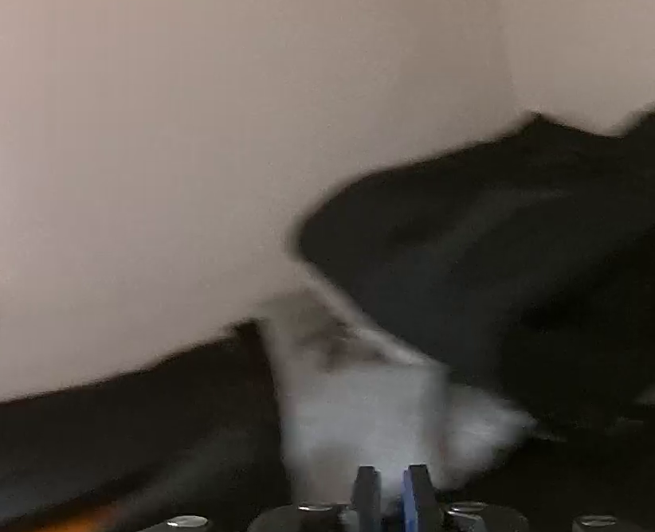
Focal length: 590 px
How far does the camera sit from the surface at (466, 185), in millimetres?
Roughly 372 mm from the viewpoint.
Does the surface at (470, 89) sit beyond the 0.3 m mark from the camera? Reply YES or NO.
YES.
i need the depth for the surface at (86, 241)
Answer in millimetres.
The depth is 489 mm.
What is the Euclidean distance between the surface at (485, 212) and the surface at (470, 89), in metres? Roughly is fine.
Looks like 0.31 m.
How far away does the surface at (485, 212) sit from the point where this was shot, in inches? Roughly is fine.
About 11 in.
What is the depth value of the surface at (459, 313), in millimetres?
245 mm, roughly.
